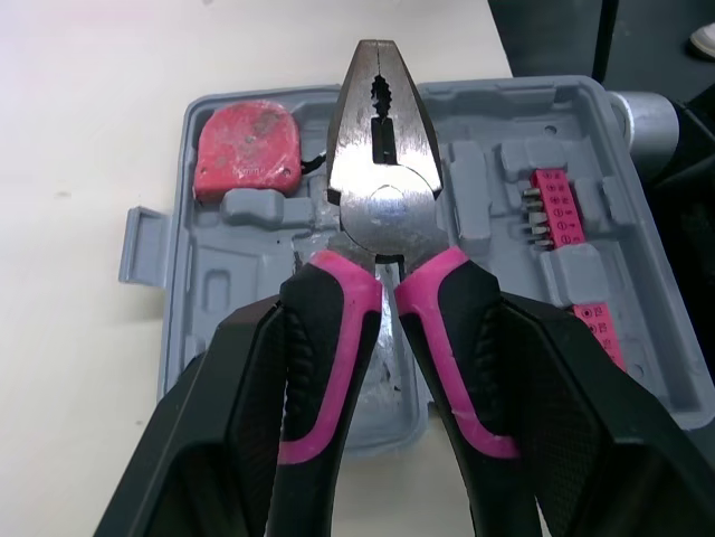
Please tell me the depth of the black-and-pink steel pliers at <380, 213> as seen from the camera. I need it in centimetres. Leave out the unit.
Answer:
10.4
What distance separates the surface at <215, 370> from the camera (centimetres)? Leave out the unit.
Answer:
6.6
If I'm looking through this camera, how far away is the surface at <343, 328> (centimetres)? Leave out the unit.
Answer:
8.9
